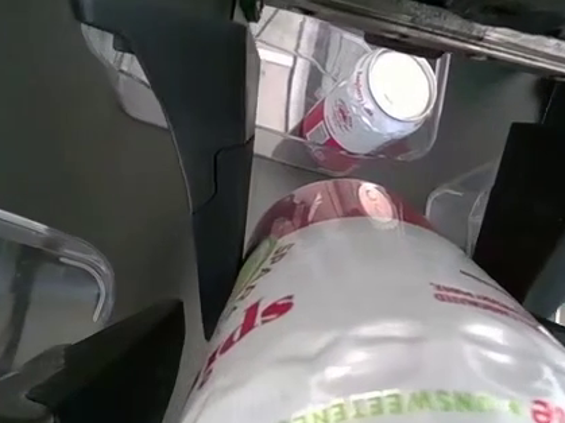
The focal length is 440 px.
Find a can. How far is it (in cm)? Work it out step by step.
Pixel: (375, 107)
Endpoints: (342, 82), (398, 138)
Apparent size = √((398 − 342)² + (138 − 82)²) = 79 px
Physical size ≈ 5.9 cm
Distance from the camera = focal length × physical size / apparent size = 440 × 5.9 / 79 = 32.9 cm
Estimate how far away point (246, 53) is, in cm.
8.7
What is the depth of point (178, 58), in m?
0.085
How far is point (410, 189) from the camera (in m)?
0.461
